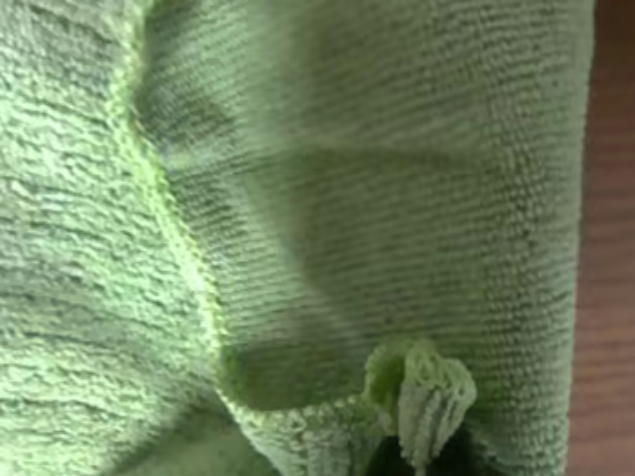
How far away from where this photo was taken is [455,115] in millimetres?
101

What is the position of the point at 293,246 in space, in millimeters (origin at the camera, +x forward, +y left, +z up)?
(114, 4, -2)

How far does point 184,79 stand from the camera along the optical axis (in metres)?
0.11

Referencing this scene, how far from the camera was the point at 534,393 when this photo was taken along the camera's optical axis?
98mm

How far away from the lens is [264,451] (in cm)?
12.3

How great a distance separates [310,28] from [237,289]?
2.00 inches

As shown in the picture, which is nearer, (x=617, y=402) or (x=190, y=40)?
(x=190, y=40)

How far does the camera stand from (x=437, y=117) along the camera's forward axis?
102mm

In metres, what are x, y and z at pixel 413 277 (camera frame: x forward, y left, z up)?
(0.107, -0.018, -0.007)

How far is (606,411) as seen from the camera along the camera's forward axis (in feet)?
0.46

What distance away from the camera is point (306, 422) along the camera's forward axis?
115 millimetres

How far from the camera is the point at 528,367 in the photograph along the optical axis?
0.325 ft

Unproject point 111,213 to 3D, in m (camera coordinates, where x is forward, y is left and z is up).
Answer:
(0.120, 0.038, 0.004)

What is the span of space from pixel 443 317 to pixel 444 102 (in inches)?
1.50

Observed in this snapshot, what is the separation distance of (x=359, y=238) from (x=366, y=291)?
0.033ft

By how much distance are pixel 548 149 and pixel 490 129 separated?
0.41 inches

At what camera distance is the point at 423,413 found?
0.290 feet

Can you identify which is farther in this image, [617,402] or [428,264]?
[617,402]

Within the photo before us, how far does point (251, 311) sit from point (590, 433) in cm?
9.2
